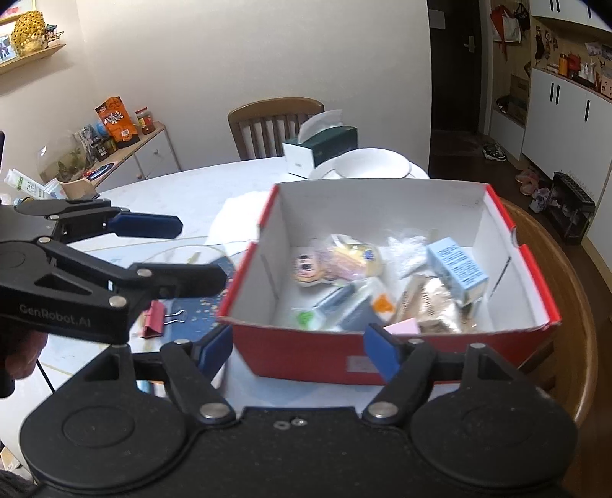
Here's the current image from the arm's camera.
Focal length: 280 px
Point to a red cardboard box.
(306,356)
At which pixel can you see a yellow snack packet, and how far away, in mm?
(344,259), 322 millimetres
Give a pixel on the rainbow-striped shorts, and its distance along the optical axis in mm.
The camera can't see the rainbow-striped shorts from here.
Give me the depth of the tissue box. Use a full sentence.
The tissue box is at a depth of 522 millimetres.
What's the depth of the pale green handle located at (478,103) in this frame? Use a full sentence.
This photo doesn't show any pale green handle.
